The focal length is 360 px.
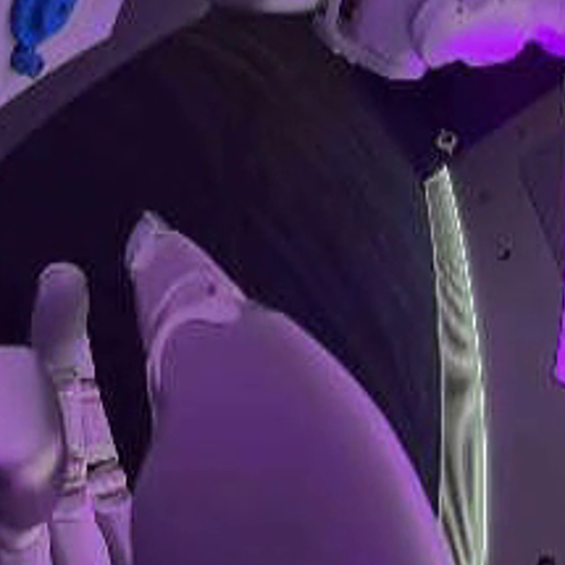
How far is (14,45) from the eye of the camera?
0.20 m

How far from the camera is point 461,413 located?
1.52m

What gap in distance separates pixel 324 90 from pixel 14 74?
188.9cm

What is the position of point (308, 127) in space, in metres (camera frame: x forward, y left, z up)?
(1.592, -0.135, 0.550)

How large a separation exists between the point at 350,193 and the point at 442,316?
768 mm

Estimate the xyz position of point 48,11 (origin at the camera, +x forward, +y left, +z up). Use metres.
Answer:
(0.187, 0.139, 0.158)

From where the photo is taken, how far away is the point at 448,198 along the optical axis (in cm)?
244.1

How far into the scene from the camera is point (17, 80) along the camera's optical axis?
0.22 m

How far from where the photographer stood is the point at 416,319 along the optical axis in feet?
5.69

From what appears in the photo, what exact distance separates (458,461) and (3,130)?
66.25 inches

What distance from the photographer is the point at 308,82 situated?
1.81 meters

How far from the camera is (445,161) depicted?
2651 mm

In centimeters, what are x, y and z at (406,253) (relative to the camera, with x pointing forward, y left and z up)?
(190.1, -65.3, 13.9)

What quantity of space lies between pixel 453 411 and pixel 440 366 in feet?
0.78

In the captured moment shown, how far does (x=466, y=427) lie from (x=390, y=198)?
3.332 feet

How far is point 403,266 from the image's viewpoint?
180.9 centimetres

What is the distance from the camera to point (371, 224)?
169.3cm
